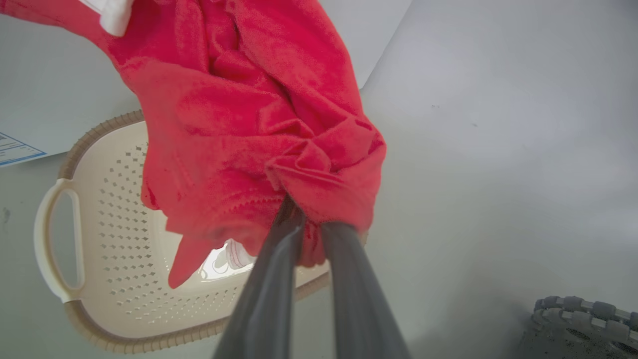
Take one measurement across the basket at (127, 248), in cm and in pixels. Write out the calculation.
Actual size: about 20.1 cm
Opposite edges: (66, 159), (191, 340)
Size in the image = sqrt((191 - 66)^2 + (340 - 159)^2) = 220 px
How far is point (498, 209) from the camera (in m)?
0.470
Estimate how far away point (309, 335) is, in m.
0.362
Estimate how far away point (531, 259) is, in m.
0.447
